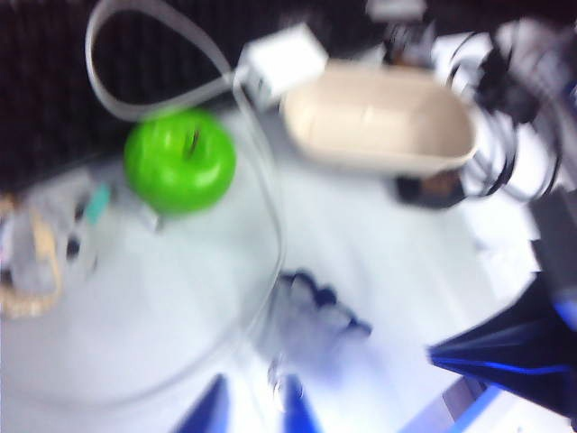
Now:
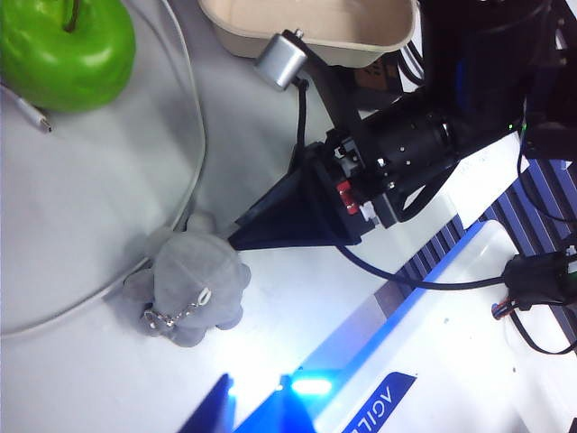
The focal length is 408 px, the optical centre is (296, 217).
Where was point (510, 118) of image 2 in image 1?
moved
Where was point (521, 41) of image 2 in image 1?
moved
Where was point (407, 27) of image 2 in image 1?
[468, 143]
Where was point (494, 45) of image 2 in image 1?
moved
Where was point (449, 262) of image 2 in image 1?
hidden
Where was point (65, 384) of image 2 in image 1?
out of view
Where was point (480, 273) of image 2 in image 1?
hidden
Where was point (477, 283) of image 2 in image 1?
hidden
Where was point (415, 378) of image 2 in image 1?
out of view
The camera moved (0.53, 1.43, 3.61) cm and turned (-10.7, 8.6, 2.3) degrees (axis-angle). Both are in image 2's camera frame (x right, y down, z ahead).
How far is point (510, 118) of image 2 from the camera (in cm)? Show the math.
Match in image 1: it moved, so can't triangulate
Depth ≈ 22.7 cm
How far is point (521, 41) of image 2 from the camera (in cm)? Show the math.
Match in image 1: it moved, so can't triangulate
Depth ≈ 18.2 cm
